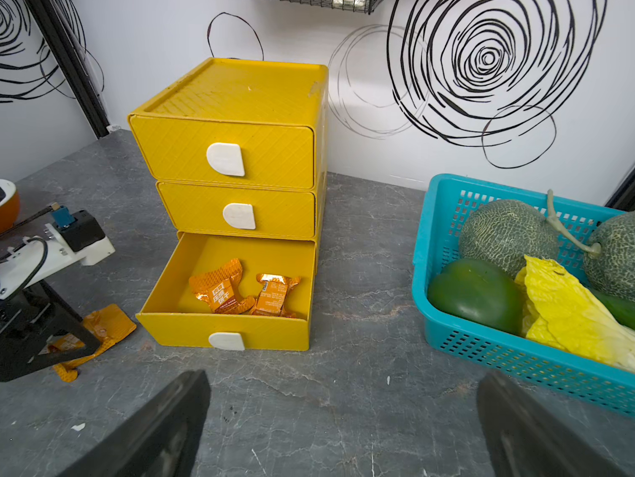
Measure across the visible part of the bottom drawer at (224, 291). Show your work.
Actual size ≈ 19.3 cm
Edges: (154, 287), (311, 298)
Apparent size = √((311 - 154)² + (298 - 287)²) = 157 px
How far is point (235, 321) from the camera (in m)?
0.307
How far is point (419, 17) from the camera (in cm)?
47.2
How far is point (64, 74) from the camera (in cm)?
66.6
